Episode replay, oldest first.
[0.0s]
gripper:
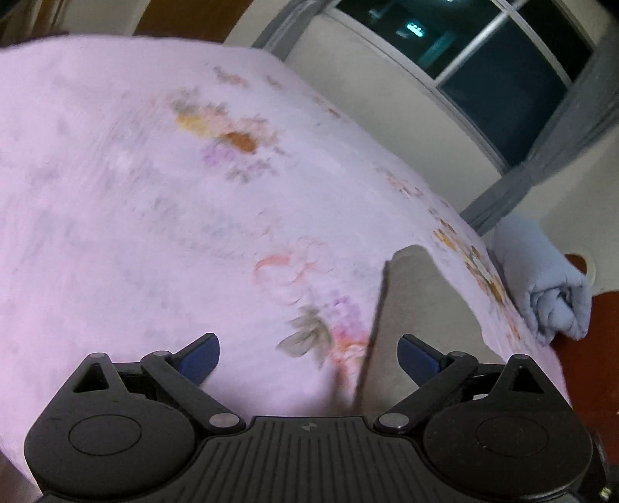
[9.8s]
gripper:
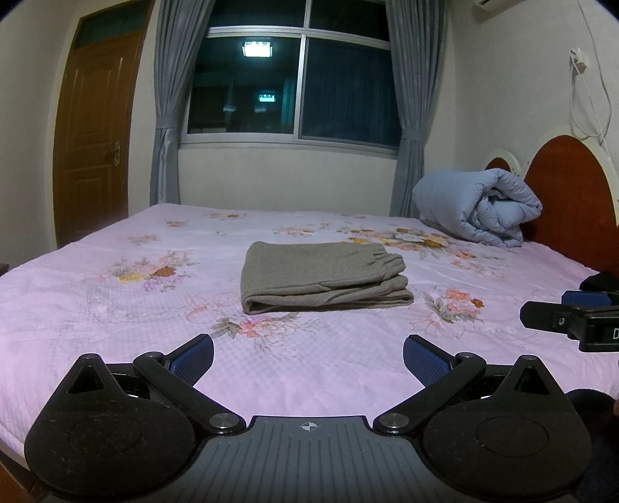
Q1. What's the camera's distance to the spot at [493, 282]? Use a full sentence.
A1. The depth at the spot at [493, 282] is 62.5 centimetres.

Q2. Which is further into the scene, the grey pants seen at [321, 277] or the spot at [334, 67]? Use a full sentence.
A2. As for the grey pants seen at [321, 277] and the spot at [334, 67], the farther away is the spot at [334, 67].

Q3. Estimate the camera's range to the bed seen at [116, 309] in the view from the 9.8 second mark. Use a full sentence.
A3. The estimated depth of the bed seen at [116, 309] in the view from the 9.8 second mark from the camera is 38.4 centimetres.

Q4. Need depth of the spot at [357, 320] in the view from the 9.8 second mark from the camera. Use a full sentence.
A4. The spot at [357, 320] in the view from the 9.8 second mark sits 42.7 centimetres from the camera.

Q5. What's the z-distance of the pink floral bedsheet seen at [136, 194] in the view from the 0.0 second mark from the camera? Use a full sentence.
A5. Relative to the camera, the pink floral bedsheet seen at [136, 194] in the view from the 0.0 second mark sits at a depth of 18.1 centimetres.

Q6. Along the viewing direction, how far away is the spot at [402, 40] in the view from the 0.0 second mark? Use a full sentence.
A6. The photo places the spot at [402, 40] in the view from the 0.0 second mark at a depth of 126.9 centimetres.

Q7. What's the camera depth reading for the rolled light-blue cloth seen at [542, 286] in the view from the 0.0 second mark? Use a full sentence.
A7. The camera's distance to the rolled light-blue cloth seen at [542, 286] in the view from the 0.0 second mark comes out to 83.3 centimetres.

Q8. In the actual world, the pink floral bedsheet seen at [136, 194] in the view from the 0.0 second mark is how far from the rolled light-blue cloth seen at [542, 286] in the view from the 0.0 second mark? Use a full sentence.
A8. Taking depth into account, the pink floral bedsheet seen at [136, 194] in the view from the 0.0 second mark and the rolled light-blue cloth seen at [542, 286] in the view from the 0.0 second mark are 119.4 centimetres apart.

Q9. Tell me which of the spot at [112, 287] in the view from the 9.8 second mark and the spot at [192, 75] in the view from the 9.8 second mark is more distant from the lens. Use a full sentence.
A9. Between the spot at [112, 287] in the view from the 9.8 second mark and the spot at [192, 75] in the view from the 9.8 second mark, the object deeper in the scene is the spot at [192, 75] in the view from the 9.8 second mark.

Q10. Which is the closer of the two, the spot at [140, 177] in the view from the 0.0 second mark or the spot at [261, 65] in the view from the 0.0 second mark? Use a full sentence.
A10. Of the two, the spot at [140, 177] in the view from the 0.0 second mark and the spot at [261, 65] in the view from the 0.0 second mark, the one nearest the camera is the spot at [140, 177] in the view from the 0.0 second mark.

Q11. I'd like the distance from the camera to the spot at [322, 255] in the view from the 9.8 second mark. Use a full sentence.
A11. The spot at [322, 255] in the view from the 9.8 second mark sits 57.5 centimetres from the camera.

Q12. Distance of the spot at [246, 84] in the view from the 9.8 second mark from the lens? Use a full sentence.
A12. The depth at the spot at [246, 84] in the view from the 9.8 second mark is 171.2 centimetres.

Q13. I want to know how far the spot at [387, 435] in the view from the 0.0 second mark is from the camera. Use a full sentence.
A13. The camera sees the spot at [387, 435] in the view from the 0.0 second mark at a depth of 5.9 centimetres.

